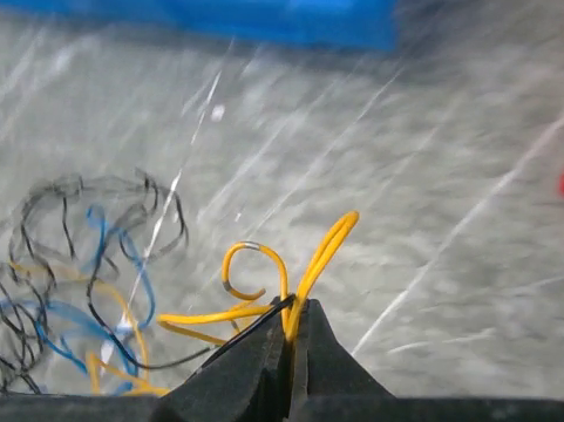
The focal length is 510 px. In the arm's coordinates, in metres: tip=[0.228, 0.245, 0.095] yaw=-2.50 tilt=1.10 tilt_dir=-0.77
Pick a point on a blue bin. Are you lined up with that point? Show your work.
Blue bin: at (300, 5)
Spot straight below the gripper: (363, 322)
Offset right in the image ≈ -0.011 m
Offset up in the image ≈ 0.128 m
Image right, in the arm's axes = (cos(yaw), sin(yaw)) = (cos(-2.50), sin(-2.50)) = (-0.801, -0.598)
Image up, in the arm's axes = (-sin(yaw), cos(yaw)) = (0.598, -0.801)
Move = offset right × image right + offset up × image up = -0.011 × (-0.801, -0.598) + 0.128 × (0.598, -0.801) = (0.085, -0.096) m
Goal = tip + move = (0.228, 0.245) + (0.085, -0.096) = (0.313, 0.149) m
Length of the move = √(0.085² + (-0.096)²) = 0.128 m
Lined up (within 0.02 m)? 0.128 ≥ 0.02, so no
